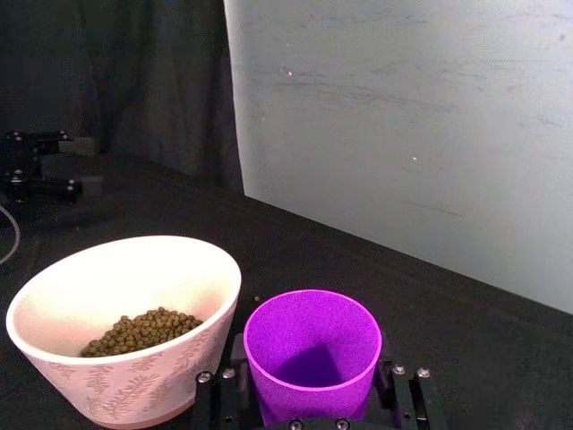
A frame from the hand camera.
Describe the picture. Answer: A robot gripper holds a purple cup beside a pale patterned bowl containing small greenish-brown pellets on a black surface.
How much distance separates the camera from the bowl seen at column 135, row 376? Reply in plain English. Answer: Maybe 17.2 cm.
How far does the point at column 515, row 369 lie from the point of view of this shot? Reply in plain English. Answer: I'd estimate 26.7 cm.
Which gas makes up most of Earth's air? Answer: Nitrogen
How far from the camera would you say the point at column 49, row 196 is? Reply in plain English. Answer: It's roughly 32.2 cm from the lens.
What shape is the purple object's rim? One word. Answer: Round
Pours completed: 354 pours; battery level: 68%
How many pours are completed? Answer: 354 pours
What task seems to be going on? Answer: Scooping or pouring pellets
